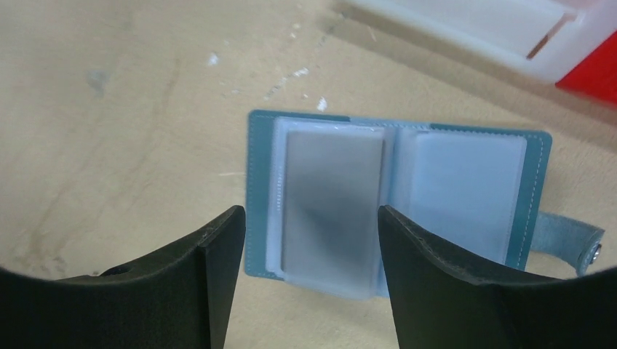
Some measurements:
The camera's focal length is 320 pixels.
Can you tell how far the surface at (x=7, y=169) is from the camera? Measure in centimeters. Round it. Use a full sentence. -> From the viewpoint of this photo, the surface at (x=7, y=169) is 24 centimeters away.
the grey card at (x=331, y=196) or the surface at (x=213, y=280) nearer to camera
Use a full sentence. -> Weighing the grey card at (x=331, y=196) against the surface at (x=213, y=280) for camera distance, the nearer is the surface at (x=213, y=280).
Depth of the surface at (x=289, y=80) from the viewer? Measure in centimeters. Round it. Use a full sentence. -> In this image, the depth of the surface at (x=289, y=80) is roughly 18 centimeters.
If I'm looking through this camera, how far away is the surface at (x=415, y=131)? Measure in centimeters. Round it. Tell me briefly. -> The surface at (x=415, y=131) sits 17 centimeters from the camera.
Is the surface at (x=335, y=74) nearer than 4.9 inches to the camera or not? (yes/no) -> No
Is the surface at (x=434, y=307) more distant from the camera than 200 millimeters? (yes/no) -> No
